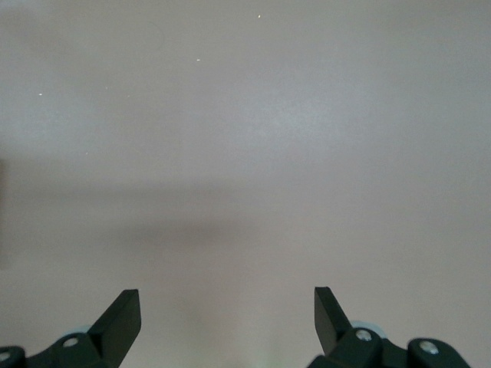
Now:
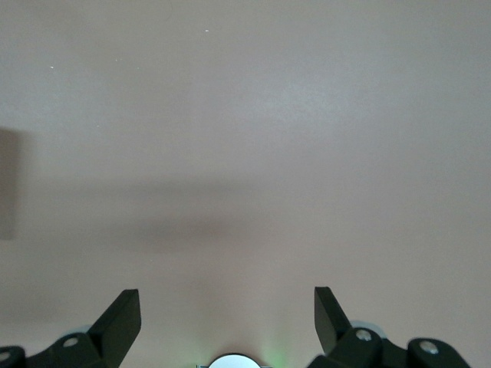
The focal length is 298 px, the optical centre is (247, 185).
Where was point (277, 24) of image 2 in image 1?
[268, 56]
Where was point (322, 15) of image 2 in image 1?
[313, 48]
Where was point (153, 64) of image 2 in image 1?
[144, 93]
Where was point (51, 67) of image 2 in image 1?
[40, 95]
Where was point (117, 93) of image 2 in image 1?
[107, 121]
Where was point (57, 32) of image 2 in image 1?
[47, 60]
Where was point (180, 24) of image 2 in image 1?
[172, 54]
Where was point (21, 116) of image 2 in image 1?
[7, 143]
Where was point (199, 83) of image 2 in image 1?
[191, 113]
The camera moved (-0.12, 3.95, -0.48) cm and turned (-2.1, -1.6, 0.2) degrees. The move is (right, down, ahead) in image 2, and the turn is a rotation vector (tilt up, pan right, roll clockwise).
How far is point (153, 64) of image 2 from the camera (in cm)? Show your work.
In image 1: (144, 93)
Lens distortion: small
With the camera's turn undone = (144, 93) rotated by (2.1, 1.6, -0.2) degrees = (152, 82)
Shift in y = 82 − 64 = 18 px
Pixels from centre = 82 − 185 = -103 px
Depth = (focal length × move down − pixels from centre × move ahead) ÷ shift = (298 × 3.95 − (-103) × (-0.48)) ÷ 18 = (1177.1 − 49.44) ÷ 18 = 1127.66 ÷ 18 = 62.6 cm
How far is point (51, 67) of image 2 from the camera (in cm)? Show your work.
In image 1: (40, 95)
Lens distortion: small
With the camera's turn undone = (40, 95) rotated by (2.1, 1.6, -0.2) degrees = (49, 85)
Shift in y = 85 − 67 = 18 px
Pixels from centre = 85 − 185 = -100 px
Depth = (focal length × move down − pixels from centre × move ahead) ÷ shift = (298 × 3.95 − (-100) × (-0.48)) ÷ 18 = (1177.1 − 48) ÷ 18 = 1129.1 ÷ 18 = 62.7 cm
